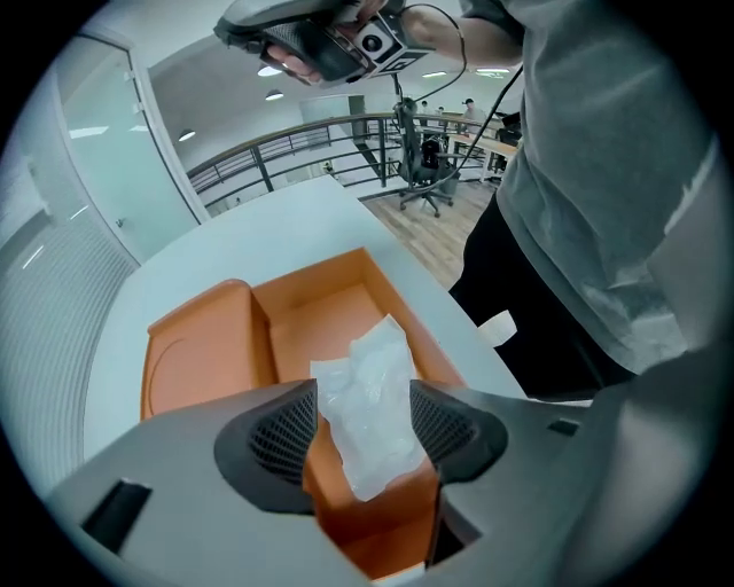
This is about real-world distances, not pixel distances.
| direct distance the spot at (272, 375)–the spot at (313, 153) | 2.608 m |
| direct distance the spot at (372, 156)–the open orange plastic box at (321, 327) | 2.566 m |
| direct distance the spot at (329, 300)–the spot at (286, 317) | 0.054 m |
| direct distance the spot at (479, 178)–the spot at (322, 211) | 3.506 m |
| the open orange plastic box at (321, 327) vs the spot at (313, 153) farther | the spot at (313, 153) |
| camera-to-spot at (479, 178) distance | 2.440 m |
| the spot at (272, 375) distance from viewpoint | 0.137 m |
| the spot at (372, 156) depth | 1.950 m |
